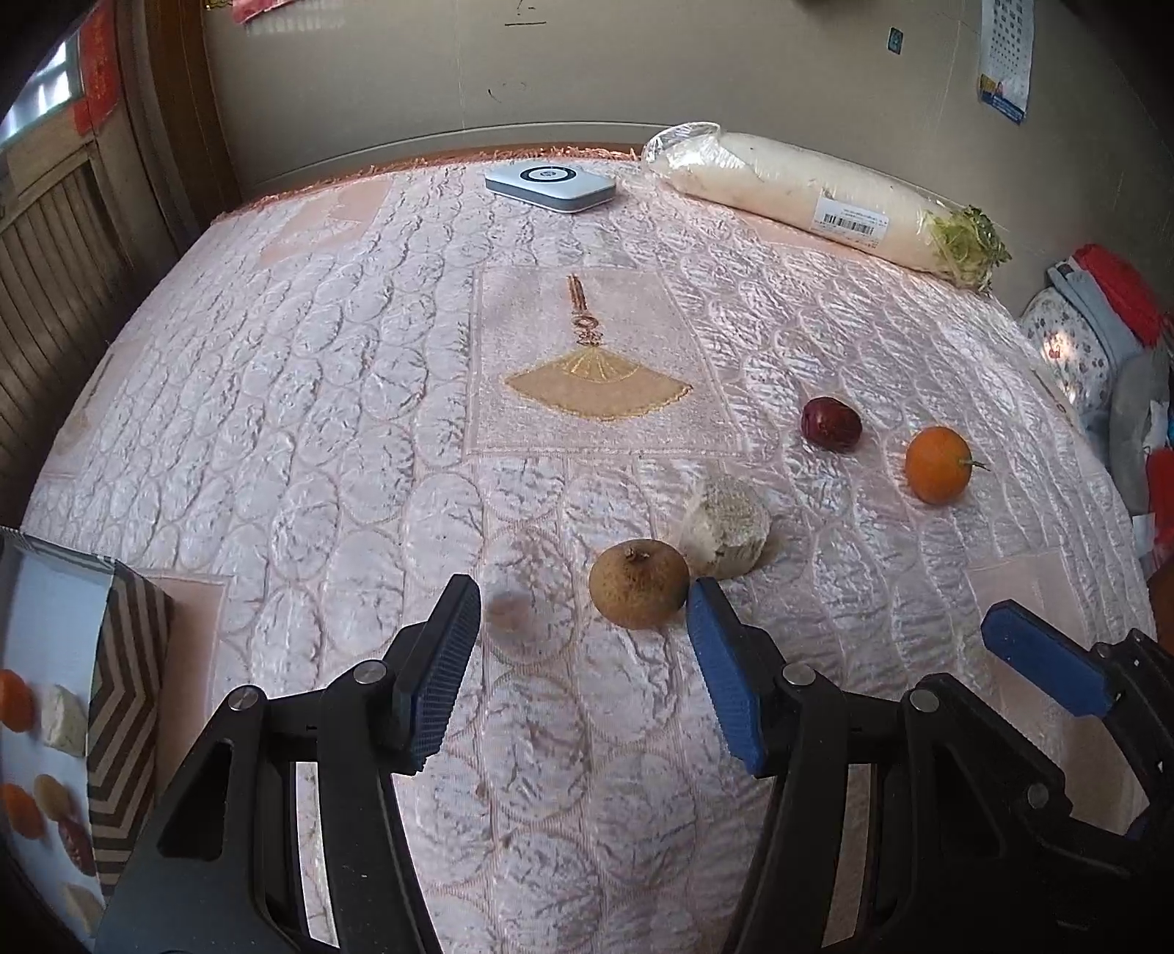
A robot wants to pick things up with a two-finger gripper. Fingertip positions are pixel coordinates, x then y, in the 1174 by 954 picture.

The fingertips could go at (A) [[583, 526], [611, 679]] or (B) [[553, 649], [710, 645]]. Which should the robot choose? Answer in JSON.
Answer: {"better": "A", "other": "slips"}

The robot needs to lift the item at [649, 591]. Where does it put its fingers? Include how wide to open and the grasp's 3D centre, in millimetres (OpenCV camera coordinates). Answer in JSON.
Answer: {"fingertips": [[553, 597], [702, 590]], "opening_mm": 45, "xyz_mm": [14, 34, 130]}

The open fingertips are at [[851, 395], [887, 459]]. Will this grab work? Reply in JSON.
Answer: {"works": false, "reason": "misses"}

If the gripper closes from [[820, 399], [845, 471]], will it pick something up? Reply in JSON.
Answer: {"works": true}

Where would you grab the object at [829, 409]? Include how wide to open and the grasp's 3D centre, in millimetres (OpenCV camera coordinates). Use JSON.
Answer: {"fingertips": [[817, 391], [837, 481]], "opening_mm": 49, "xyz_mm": [103, -20, 169]}

